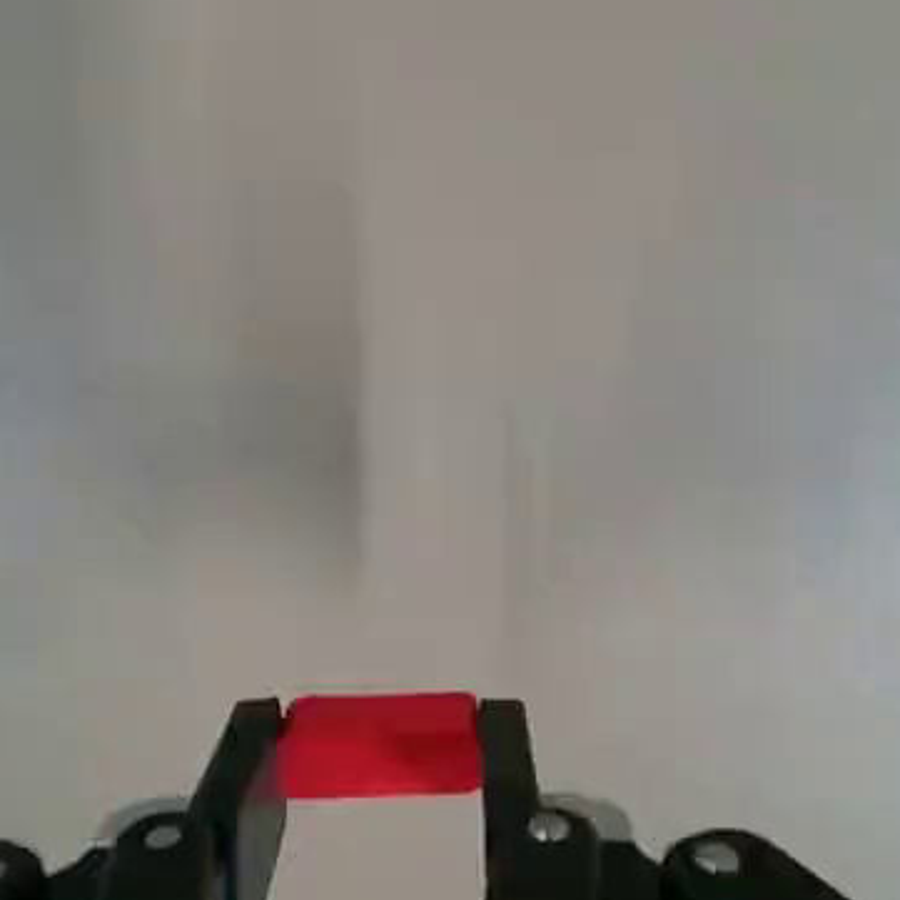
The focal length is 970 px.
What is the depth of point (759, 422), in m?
0.201
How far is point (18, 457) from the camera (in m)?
0.214
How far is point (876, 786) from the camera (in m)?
0.216
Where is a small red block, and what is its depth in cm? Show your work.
Location: (350, 746)
Opposite edges: (378, 697), (381, 796)
Apparent size = √((381 - 378)² + (796 - 697)²) = 99 px
Physical size ≈ 1.5 cm
Depth = focal length · physical size / apparent size = 970 · 1.5 / 99 = 14.7 cm
